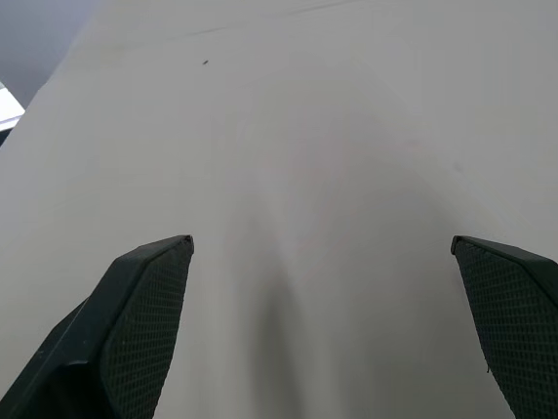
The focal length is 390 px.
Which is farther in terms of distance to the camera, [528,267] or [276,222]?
[276,222]

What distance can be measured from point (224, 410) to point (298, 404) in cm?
2.2

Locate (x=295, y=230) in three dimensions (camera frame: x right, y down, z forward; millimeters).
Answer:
(6, 9, 154)

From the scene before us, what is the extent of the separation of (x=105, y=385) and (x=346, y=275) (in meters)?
0.094

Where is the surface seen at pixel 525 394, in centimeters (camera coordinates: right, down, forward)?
(4.6, 3.5, 6.9)

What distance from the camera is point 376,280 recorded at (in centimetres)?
13.2

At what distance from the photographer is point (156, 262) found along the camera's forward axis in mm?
78

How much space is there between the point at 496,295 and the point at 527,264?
0.44 inches

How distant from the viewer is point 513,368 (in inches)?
2.87

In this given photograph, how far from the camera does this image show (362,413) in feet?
0.351

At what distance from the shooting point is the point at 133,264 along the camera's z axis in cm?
7.4

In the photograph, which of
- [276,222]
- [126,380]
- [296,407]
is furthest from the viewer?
[276,222]

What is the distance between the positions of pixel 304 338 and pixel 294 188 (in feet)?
0.218

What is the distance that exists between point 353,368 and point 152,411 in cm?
6.4

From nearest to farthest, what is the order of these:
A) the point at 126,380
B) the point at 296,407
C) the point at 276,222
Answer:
1. the point at 126,380
2. the point at 296,407
3. the point at 276,222

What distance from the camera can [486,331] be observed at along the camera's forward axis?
8.4 cm

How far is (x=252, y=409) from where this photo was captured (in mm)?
115

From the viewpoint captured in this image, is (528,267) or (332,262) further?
(332,262)

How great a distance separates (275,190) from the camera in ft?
0.555

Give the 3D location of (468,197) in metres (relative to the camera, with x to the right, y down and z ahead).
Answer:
(0.073, -0.005, 0.146)

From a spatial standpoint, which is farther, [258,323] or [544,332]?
[258,323]

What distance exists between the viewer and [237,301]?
0.456 ft
